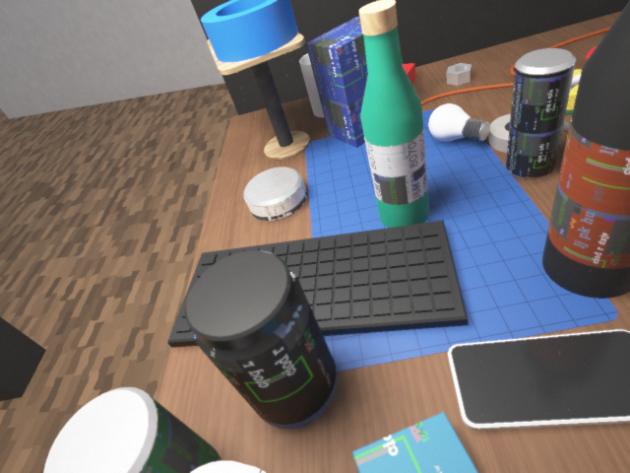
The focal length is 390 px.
Question: Estimate depth: the bulb seen at 456,124.
Answer: 0.520 m

Question: Between the bottle seen at 393,122 and the bulb seen at 456,124, how far is it?
Answer: 0.203 m

Question: In this image, which is closer: pixel 554,57 or the nut seen at 459,74?
Answer: pixel 554,57

Question: How much distance separates the camera from the bottle seen at 393,122?
Answer: 0.361 m

